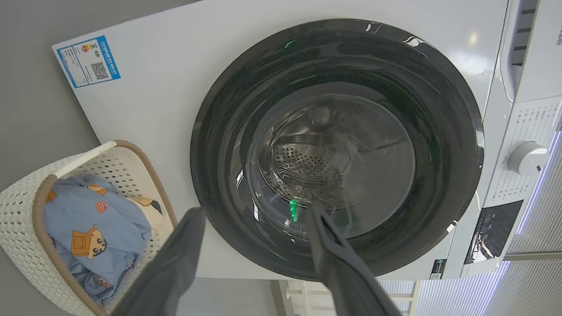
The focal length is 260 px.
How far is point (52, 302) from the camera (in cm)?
38.9
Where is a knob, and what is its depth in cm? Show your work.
Position in the image: (527, 159)
Edge pixels: (519, 174), (536, 143)
Apparent span = √((536 - 519)² + (174 - 143)²) = 35 px
True span ≈ 5.3 cm
Distance from the camera = focal length × true span / apparent span = 260 × 5.3 / 35 = 39.4 cm
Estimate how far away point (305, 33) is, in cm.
31.8
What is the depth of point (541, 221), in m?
1.336
